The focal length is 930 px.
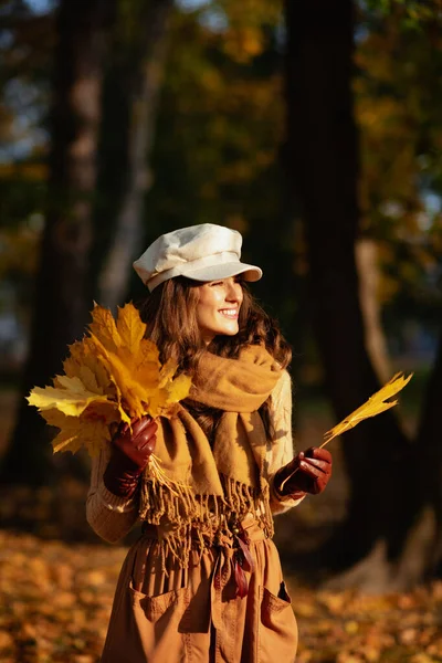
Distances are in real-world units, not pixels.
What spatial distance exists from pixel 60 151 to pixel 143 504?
787 cm

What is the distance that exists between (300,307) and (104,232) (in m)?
5.33

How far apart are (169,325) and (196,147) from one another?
17.0 meters

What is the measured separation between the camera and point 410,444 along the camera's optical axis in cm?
680

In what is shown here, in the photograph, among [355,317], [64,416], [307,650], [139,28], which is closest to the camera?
[64,416]

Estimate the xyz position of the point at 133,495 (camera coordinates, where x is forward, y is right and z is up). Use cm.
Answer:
(294, -28, -52)

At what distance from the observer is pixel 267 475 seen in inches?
120

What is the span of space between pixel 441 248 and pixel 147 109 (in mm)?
5917

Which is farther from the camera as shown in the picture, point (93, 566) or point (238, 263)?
point (93, 566)

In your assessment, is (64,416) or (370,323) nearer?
(64,416)

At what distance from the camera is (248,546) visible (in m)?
2.96

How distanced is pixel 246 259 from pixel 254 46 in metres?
5.08

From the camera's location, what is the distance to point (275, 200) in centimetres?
1927

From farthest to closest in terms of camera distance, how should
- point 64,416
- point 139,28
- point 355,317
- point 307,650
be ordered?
point 139,28, point 355,317, point 307,650, point 64,416

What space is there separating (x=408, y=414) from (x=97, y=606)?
660 inches

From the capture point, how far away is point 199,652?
9.32 feet

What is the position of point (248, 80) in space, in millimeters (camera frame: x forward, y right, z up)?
(18531, 538, 4999)

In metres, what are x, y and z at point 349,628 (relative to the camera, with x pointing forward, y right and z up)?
(5.70, 0.79, -1.81)

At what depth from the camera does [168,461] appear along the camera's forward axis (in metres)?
2.88

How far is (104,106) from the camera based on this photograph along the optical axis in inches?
842

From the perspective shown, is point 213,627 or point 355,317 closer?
point 213,627

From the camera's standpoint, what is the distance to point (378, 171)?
14.9 meters

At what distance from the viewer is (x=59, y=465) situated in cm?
996
